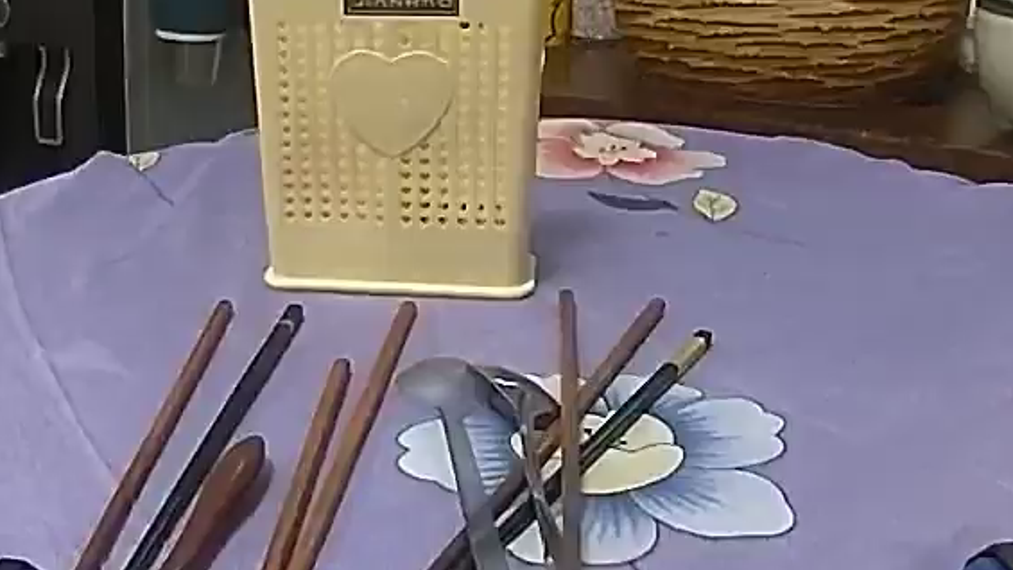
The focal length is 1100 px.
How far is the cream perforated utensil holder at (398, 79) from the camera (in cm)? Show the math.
True span ≈ 13.1 cm
Edge pixels: (260, 129), (536, 129)
Span in the image = 536 - 260 = 276 px
Depth = focal length * true span / span in the image = 1100 * 13.1 / 276 = 52.2 cm
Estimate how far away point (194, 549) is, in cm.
31.3
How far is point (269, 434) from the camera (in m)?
0.394
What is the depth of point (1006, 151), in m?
0.874
